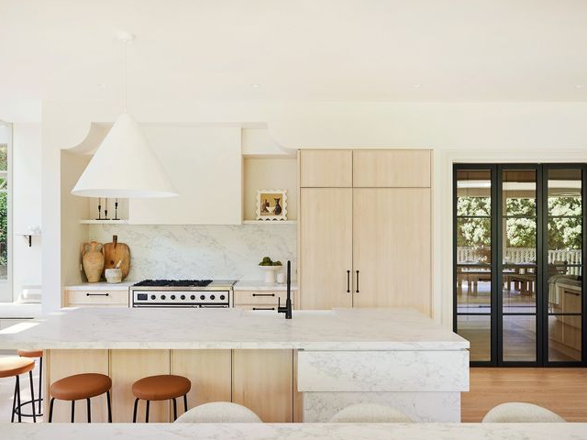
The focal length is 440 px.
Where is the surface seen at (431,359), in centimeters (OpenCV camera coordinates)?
(76, 77, 245)

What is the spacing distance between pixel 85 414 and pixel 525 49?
12.6ft

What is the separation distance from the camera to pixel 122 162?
2503 millimetres

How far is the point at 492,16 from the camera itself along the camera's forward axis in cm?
270

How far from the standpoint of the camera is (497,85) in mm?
4012

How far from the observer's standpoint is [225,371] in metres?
2.71

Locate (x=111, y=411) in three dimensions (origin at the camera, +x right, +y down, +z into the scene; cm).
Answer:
(-110, 116, 268)

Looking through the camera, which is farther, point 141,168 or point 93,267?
point 93,267

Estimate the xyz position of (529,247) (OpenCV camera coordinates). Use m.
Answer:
(2.54, 0.30, 4.82)

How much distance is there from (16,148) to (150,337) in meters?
4.49

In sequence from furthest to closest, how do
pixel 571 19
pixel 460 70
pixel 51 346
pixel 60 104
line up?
pixel 60 104 → pixel 460 70 → pixel 571 19 → pixel 51 346

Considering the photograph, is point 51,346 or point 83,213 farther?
point 83,213

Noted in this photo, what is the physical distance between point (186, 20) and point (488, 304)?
4.06 metres

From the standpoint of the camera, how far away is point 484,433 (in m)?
1.46

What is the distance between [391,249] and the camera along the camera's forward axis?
178 inches

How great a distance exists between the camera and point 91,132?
14.8 ft

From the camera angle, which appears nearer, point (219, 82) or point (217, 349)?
point (217, 349)

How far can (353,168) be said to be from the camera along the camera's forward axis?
4.54 m

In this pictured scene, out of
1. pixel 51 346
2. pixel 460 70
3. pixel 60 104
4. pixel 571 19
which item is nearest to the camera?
pixel 51 346

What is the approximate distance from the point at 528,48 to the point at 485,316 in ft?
9.22

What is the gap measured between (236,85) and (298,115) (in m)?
0.80

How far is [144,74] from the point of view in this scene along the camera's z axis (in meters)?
3.71

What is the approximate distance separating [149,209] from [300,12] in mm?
2928
